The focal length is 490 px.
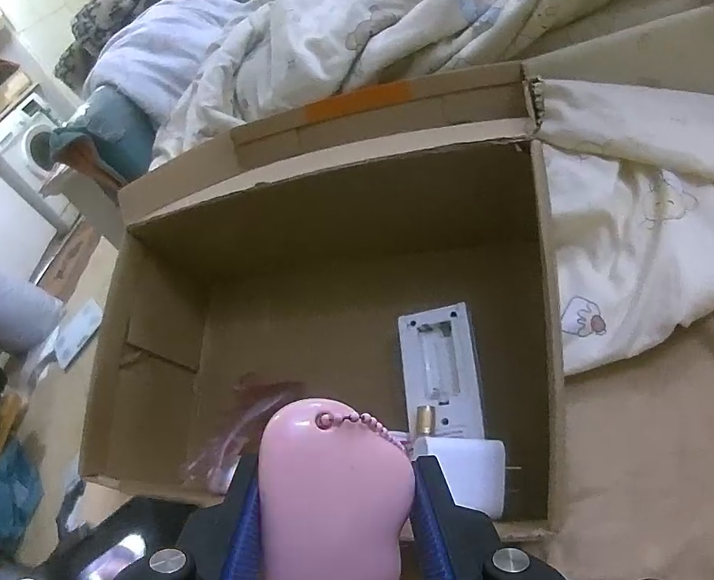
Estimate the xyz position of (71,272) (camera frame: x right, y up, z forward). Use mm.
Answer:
(-1399, 120, 2098)

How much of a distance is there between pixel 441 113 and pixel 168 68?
42.7 centimetres

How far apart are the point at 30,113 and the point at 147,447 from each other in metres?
3.019

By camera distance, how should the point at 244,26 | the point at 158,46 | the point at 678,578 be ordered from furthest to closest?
the point at 158,46, the point at 244,26, the point at 678,578

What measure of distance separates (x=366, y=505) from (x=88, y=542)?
128 millimetres

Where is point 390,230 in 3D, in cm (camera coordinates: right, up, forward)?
(2.2, 3.9, 31.6)

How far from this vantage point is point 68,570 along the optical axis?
14.5 centimetres

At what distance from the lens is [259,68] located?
491mm

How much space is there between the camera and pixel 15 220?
2.243 metres

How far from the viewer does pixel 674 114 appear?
11.95 inches

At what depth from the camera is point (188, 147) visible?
1.727ft

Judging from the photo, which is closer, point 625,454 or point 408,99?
point 625,454

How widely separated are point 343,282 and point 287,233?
5.7 centimetres

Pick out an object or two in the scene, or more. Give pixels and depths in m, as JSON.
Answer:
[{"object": "pink charm", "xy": [330, 518], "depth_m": 0.105}]

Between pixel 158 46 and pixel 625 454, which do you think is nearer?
pixel 625 454

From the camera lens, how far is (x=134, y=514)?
6.20 inches

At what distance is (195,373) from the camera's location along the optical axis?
0.378 meters

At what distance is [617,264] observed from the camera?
0.949 feet
